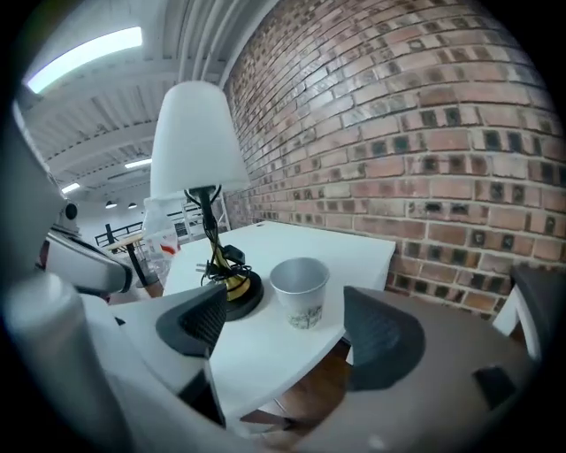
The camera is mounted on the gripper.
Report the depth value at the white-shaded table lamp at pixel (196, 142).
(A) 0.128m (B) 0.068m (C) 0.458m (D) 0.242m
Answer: (A) 0.128m
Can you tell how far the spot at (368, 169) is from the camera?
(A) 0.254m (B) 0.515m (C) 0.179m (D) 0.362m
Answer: (D) 0.362m
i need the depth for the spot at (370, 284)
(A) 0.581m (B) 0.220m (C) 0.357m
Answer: (B) 0.220m
